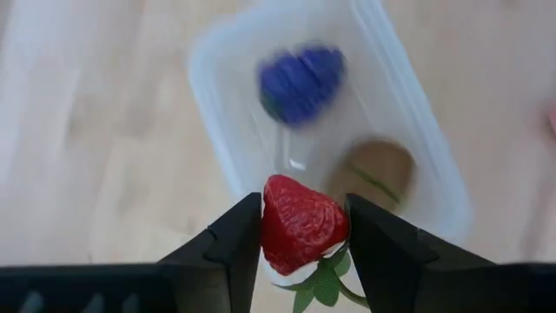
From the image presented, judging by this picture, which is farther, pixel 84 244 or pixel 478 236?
pixel 84 244

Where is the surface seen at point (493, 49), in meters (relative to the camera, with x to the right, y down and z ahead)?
(0.152, -0.079, 0.199)

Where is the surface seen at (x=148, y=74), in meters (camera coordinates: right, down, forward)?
(-0.112, -0.072, 0.238)

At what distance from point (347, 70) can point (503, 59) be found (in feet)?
0.356

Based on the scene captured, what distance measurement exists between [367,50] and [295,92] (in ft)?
0.256

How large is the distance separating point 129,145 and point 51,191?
8.7 cm

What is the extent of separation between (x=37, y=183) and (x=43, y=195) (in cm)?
1.2

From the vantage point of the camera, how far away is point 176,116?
0.764 feet

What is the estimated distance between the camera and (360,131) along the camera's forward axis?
0.691 ft

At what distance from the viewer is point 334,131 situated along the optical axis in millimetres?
214

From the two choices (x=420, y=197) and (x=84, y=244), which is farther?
(x=84, y=244)

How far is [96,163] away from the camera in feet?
0.797

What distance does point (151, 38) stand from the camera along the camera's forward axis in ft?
0.782

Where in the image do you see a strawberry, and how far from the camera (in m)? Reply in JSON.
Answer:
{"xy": [299, 223], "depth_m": 0.091}

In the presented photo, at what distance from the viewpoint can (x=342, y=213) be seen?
0.314ft

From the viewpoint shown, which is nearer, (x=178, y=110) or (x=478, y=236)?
(x=478, y=236)

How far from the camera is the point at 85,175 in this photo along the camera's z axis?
24.4cm

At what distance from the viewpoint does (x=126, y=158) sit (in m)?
0.239
